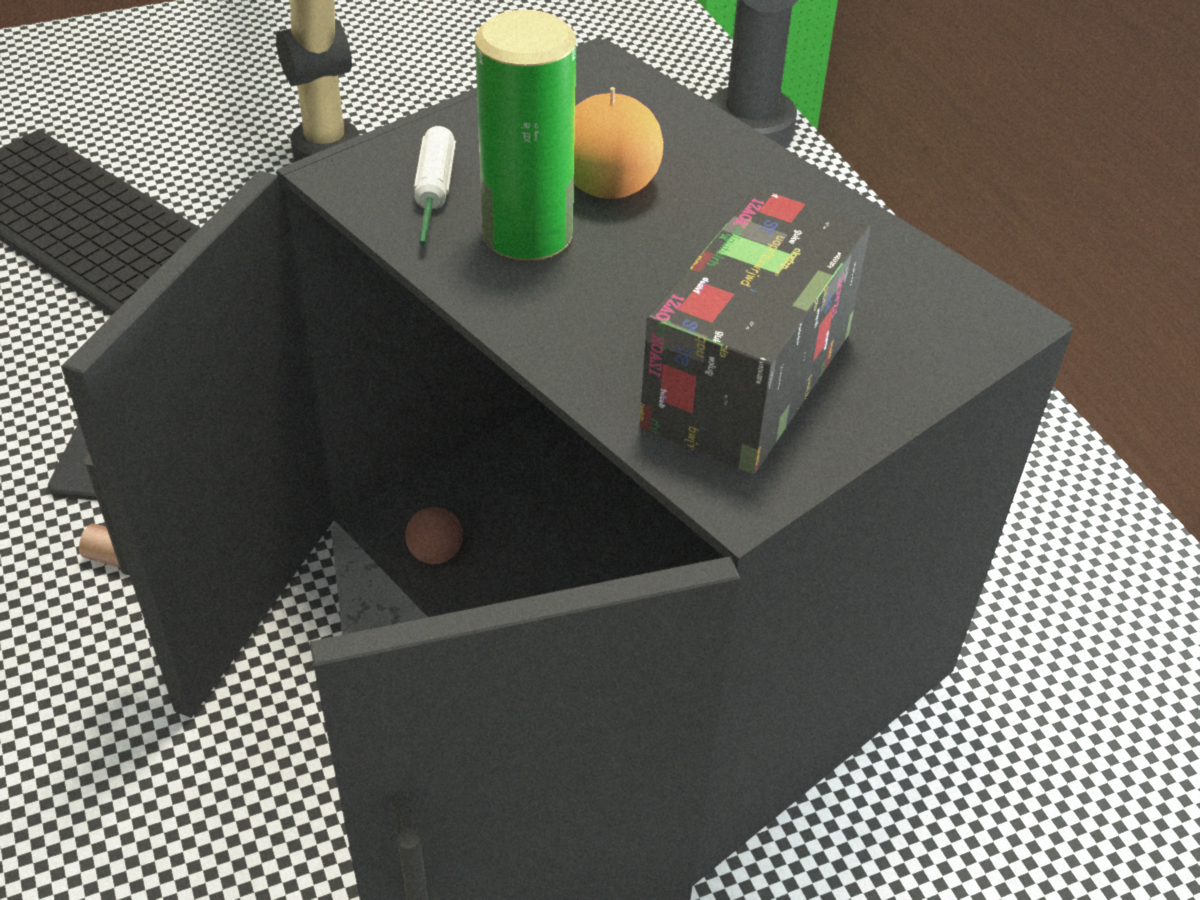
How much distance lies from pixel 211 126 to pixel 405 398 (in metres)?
0.579

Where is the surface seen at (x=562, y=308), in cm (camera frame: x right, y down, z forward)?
(-2.1, -7.9, 79.0)

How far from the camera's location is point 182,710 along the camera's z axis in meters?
0.969

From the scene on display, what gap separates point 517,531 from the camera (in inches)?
43.07

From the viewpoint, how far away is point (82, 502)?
111.3cm

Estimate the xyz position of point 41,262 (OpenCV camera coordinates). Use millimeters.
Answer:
(-516, -173, 1304)

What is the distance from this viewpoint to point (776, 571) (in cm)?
70.3

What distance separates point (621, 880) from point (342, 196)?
444 millimetres

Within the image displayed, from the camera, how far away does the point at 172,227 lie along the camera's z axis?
1.337 metres

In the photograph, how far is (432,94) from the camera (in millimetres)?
1546

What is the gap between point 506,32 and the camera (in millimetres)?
738

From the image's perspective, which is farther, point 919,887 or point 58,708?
point 58,708

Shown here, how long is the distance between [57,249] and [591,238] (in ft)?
2.262

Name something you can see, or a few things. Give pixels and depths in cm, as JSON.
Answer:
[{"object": "ball", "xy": [434, 535], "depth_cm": 103.9}, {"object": "screwdriver", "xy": [433, 174], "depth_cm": 84.5}]

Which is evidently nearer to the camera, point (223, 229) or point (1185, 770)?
point (223, 229)

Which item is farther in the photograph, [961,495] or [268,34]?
[268,34]

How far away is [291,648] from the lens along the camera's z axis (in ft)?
3.345

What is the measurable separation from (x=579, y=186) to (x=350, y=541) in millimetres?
380
